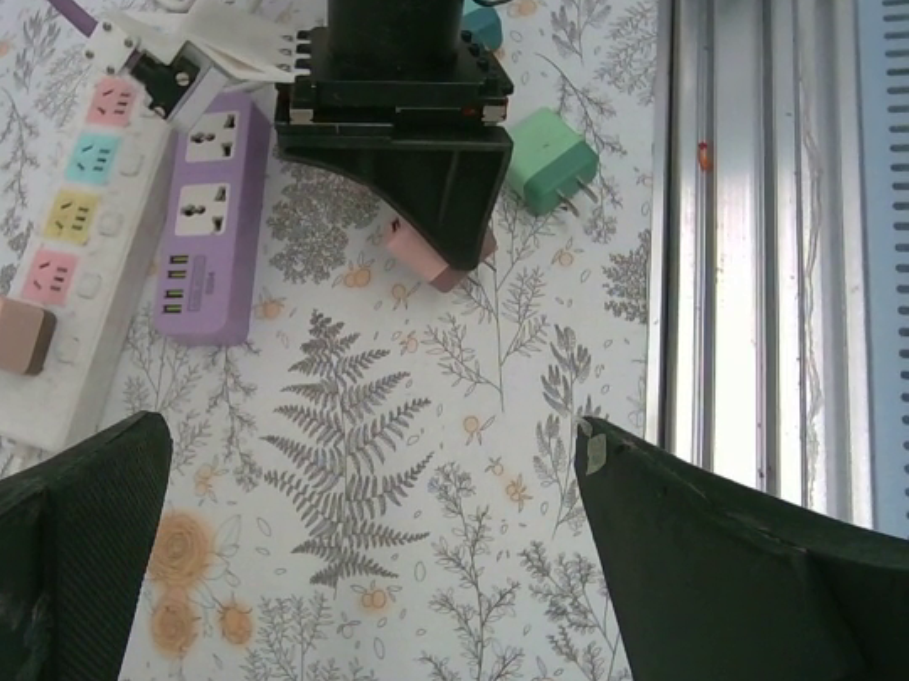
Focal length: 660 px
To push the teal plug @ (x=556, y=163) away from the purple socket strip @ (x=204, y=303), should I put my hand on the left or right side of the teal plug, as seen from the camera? left
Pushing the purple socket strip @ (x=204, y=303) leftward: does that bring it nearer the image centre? no
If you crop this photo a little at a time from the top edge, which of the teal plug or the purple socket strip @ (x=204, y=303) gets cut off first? the teal plug
